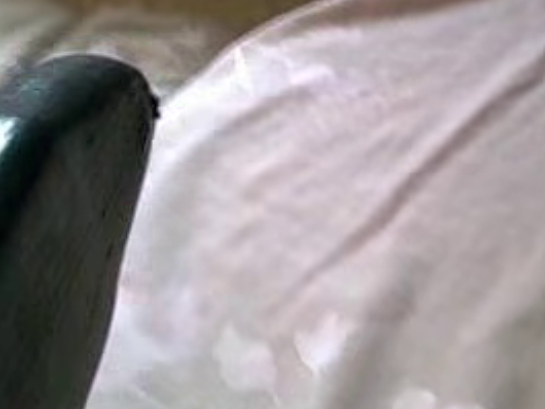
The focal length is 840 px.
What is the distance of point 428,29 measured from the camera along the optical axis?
440 mm

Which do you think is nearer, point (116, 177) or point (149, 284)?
point (116, 177)

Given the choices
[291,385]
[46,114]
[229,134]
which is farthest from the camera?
[229,134]

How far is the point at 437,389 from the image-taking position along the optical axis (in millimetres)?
287

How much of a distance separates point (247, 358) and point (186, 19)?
0.40m

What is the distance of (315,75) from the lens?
43.4cm

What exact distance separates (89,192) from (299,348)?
0.24 m

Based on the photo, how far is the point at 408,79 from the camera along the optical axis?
415 millimetres

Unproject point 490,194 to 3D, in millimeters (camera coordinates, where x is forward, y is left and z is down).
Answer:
(346, -93, -4)

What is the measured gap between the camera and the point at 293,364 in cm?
31.1

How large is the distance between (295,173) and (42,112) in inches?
12.08

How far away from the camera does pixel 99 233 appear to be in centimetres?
8.9

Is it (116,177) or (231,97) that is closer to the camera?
(116,177)

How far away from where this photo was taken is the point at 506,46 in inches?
16.34

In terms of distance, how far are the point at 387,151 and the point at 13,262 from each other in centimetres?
32.1

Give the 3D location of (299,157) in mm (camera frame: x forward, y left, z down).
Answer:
(392, -13, -23)

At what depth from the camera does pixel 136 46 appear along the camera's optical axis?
64.6 cm

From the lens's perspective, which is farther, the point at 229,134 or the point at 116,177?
the point at 229,134

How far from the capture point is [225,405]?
0.31 meters

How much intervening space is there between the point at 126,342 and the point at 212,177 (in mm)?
90

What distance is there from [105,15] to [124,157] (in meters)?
0.61

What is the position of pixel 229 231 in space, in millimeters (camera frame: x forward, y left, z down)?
(368, 18, 11)

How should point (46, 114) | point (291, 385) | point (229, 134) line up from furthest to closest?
1. point (229, 134)
2. point (291, 385)
3. point (46, 114)
